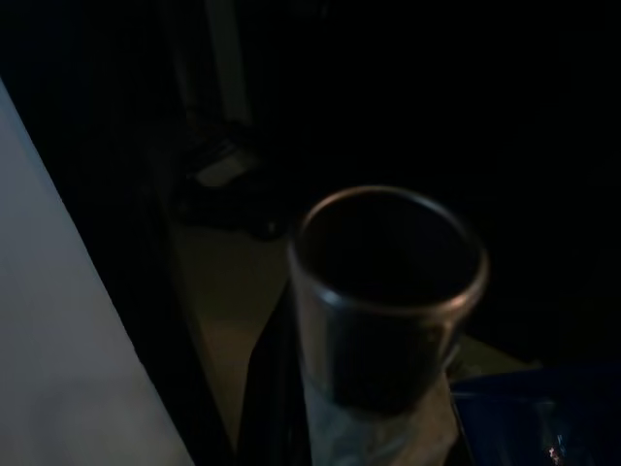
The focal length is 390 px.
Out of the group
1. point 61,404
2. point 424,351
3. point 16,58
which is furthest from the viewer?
point 61,404

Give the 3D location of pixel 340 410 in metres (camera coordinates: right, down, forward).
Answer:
(0.004, 0.029, 0.063)

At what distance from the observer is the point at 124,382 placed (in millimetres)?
149

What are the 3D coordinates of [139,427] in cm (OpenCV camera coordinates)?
(-7.8, 8.7, 17.2)

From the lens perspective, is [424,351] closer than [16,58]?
Yes

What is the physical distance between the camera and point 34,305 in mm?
125

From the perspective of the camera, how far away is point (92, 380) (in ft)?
0.458

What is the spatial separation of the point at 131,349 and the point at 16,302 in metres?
0.042

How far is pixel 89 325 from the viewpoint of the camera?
0.443 feet

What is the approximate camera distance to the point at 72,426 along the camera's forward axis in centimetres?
15.7

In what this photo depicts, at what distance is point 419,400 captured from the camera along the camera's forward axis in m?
0.058

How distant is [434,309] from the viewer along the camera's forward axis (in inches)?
1.89

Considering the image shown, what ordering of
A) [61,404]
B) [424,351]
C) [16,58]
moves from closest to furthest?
1. [424,351]
2. [16,58]
3. [61,404]

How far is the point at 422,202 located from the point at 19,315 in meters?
0.127

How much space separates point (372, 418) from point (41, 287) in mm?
122

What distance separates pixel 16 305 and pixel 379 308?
0.453ft

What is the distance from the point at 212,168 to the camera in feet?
3.828

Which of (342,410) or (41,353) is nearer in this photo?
(342,410)

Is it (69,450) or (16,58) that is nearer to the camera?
(16,58)

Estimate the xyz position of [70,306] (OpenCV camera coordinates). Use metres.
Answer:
(-0.083, 0.025, 0.131)

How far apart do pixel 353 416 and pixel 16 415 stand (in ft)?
0.551

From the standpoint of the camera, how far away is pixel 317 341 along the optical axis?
2.18 inches

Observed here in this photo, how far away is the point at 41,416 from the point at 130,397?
1.36 inches
